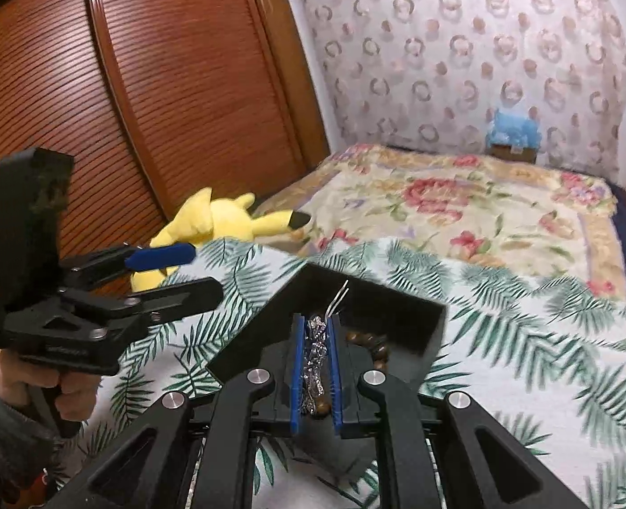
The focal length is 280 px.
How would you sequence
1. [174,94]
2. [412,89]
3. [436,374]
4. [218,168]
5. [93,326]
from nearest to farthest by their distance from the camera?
1. [93,326]
2. [436,374]
3. [174,94]
4. [218,168]
5. [412,89]

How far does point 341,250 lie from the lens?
764mm

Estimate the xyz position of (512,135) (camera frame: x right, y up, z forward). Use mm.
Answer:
(1254, 750, 1272)

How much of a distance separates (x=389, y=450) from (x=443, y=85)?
6.557 feet

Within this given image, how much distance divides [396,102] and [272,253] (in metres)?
1.861

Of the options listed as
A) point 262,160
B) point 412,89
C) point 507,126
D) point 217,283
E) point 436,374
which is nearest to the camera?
point 217,283

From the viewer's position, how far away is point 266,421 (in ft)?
0.214

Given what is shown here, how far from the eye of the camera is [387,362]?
20.2cm

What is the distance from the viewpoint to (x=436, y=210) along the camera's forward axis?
850 millimetres

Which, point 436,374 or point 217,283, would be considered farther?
point 436,374

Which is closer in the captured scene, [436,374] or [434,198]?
[436,374]

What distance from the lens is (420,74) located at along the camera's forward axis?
147.1 cm

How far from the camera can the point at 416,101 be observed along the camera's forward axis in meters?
1.626

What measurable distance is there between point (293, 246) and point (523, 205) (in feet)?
2.630

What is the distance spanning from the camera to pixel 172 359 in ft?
0.887

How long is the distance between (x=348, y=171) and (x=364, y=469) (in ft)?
3.868

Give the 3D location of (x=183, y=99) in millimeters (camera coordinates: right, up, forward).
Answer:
(-470, 560, 800)

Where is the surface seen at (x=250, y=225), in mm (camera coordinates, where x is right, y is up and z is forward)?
(-173, 80, 743)

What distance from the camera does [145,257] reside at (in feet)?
0.623

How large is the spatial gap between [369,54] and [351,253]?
1733mm

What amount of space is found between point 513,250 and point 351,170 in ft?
2.582

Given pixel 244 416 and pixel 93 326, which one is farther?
pixel 93 326

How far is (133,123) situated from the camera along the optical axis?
2.249ft
